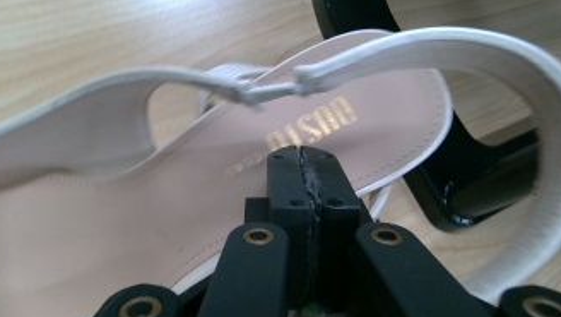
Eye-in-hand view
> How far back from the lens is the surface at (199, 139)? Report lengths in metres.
The camera is 0.15 m from the surface at (199, 139).
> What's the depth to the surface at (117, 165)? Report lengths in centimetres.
Somewhere near 16 cm.
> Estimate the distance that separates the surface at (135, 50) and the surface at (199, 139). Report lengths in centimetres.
The distance is about 7 cm.
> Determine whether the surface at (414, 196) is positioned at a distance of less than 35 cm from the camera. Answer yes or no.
yes
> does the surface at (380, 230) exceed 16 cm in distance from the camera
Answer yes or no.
no
